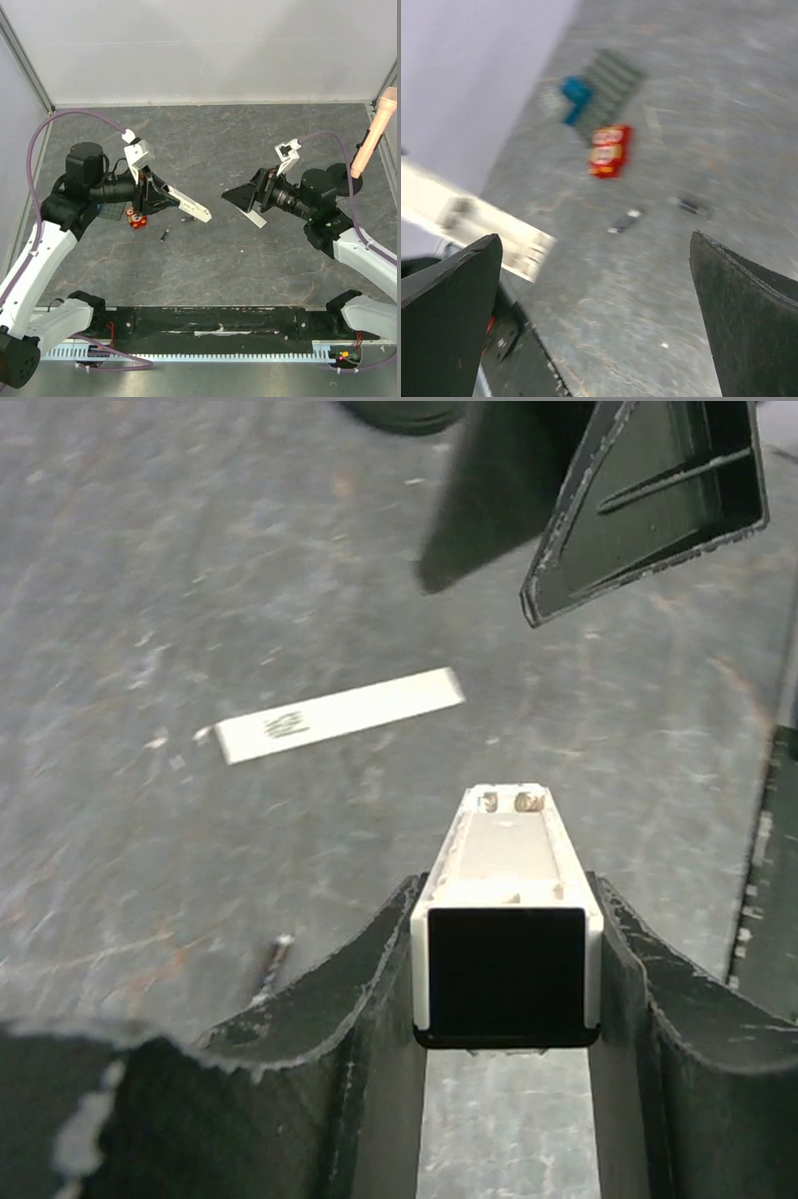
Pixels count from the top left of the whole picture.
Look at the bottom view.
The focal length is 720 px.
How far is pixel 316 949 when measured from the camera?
0.41m

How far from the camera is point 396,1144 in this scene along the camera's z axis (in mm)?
99

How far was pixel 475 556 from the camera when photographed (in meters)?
0.30

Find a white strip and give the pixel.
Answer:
(334,714)

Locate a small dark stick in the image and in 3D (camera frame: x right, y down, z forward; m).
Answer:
(273, 966), at (-0.065, 0.090, 0.400)

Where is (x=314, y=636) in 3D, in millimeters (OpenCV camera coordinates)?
(-54, -110, 494)

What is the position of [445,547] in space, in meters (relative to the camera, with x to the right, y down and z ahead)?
(0.020, -0.105, 0.299)

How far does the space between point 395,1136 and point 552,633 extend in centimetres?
46.4

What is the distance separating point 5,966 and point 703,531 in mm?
380

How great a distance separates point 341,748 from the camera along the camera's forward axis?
0.46m

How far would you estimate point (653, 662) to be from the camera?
1.689ft

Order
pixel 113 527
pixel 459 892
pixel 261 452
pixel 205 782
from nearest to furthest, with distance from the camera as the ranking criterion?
1. pixel 459 892
2. pixel 205 782
3. pixel 113 527
4. pixel 261 452

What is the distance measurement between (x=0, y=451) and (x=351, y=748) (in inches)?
12.67

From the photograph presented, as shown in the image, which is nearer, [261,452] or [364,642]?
[364,642]

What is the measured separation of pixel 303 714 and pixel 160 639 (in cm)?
10.3

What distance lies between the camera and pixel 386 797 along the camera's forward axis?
1.476ft

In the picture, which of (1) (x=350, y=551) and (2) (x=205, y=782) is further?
(1) (x=350, y=551)

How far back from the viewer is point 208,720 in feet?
1.51

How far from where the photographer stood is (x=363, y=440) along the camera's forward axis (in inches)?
22.74

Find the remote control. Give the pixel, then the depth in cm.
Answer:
[504,847], 14.3 cm

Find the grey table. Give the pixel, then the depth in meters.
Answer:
[4,601], 0.483 meters
